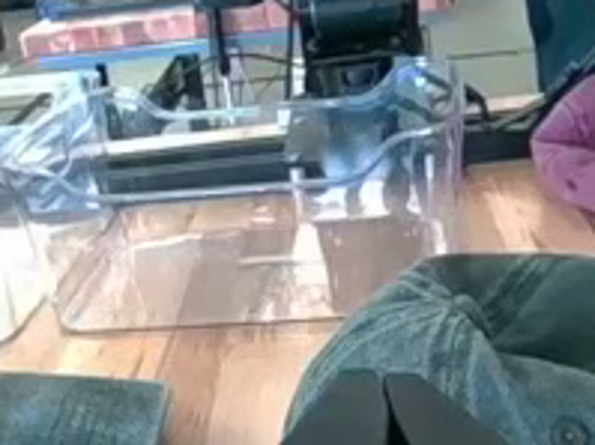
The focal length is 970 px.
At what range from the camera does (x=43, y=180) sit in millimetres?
574

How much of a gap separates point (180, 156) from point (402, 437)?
2.224 ft

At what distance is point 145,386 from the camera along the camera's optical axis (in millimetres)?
405

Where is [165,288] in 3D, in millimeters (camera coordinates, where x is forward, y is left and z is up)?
(584, 79, -40)

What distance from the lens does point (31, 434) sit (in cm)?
38.2

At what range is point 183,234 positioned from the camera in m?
0.665

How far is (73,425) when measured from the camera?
15.28 inches

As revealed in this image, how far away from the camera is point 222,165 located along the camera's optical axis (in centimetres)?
74.9

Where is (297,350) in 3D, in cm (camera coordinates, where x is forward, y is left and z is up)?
(49.4, 0.0, -6.6)

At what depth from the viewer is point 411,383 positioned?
103 mm

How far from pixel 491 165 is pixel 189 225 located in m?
0.245

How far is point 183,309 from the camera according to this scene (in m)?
0.556

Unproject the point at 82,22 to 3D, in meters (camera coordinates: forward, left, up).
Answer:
(1.622, 0.356, 0.332)

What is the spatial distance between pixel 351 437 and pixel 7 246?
1.859ft

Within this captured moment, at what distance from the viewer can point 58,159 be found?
1.926 ft
